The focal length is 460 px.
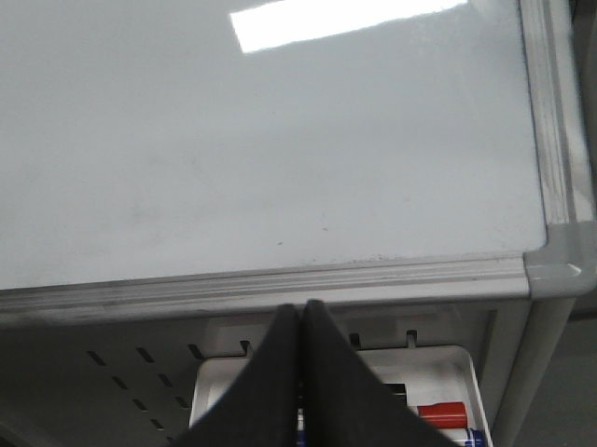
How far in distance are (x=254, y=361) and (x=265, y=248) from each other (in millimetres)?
131

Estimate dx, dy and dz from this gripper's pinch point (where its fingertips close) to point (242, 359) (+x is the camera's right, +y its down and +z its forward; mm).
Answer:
(-47, 80, 233)

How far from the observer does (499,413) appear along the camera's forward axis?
0.377 m

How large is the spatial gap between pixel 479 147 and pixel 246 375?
0.536 feet

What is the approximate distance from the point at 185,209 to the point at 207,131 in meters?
0.039

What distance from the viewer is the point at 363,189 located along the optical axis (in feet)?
0.693

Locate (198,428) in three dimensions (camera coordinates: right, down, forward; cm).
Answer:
(-1.5, 3.0, 6.5)

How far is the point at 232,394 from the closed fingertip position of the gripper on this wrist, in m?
0.045

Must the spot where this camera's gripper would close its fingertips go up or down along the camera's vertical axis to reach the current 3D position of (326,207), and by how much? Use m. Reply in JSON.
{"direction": "up", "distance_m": 0.035}

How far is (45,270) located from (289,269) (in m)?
0.121

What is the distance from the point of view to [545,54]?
19.8cm

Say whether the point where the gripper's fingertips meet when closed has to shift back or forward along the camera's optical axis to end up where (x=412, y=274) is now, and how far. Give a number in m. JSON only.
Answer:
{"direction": "forward", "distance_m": 0.086}

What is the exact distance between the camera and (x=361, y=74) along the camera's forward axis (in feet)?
0.700

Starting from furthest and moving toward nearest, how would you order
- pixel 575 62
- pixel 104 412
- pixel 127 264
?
pixel 104 412, pixel 127 264, pixel 575 62

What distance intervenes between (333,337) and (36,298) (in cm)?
18.8

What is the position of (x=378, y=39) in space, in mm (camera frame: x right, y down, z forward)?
(35, -81, 212)

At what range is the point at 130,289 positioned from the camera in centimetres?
22.0

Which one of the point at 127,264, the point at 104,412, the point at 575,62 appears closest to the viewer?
the point at 575,62

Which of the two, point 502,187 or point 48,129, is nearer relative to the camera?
point 502,187

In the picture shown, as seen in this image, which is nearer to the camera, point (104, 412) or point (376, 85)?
point (376, 85)

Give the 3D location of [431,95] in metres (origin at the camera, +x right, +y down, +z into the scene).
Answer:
(0.059, -0.054, 0.208)

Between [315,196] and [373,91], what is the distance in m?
0.056

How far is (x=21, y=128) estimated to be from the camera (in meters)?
0.229

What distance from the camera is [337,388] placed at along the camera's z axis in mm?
75

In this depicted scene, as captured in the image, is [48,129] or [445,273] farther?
[48,129]

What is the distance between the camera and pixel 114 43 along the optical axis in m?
0.225

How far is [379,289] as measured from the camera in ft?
0.672
